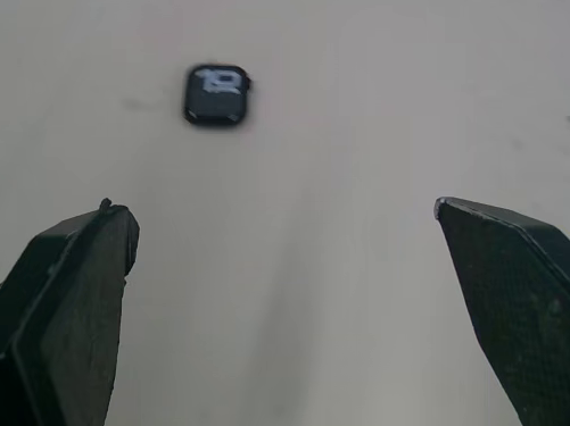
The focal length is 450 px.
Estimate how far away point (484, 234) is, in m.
0.081
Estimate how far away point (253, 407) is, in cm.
16.0
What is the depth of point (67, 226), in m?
0.077
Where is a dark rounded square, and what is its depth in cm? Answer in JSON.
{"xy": [216, 88], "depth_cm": 23.9}
